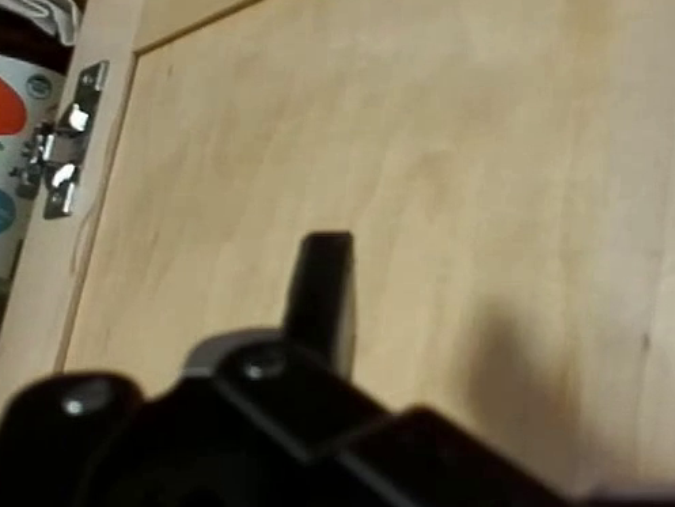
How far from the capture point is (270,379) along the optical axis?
0.115m

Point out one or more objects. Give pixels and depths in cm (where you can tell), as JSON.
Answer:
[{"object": "metal hinge", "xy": [67, 146], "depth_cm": 37.7}, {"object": "wooden cabinet door", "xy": [408, 131]}]

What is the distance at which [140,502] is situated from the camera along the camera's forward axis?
114 mm

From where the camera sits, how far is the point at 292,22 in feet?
0.896

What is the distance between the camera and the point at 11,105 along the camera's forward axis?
44.6 centimetres

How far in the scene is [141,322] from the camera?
0.980ft

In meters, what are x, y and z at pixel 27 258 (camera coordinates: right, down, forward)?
(-0.111, 0.001, 0.376)

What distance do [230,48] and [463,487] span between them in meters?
0.229

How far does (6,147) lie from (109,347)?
0.552 feet

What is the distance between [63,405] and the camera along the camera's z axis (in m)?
0.109

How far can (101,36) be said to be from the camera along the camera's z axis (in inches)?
15.03

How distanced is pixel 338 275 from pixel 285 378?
0.029 metres

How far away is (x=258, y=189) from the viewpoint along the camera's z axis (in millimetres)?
265

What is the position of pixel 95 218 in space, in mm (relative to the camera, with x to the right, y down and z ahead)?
(-80, -12, 343)

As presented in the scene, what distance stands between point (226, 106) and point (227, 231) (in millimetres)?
42
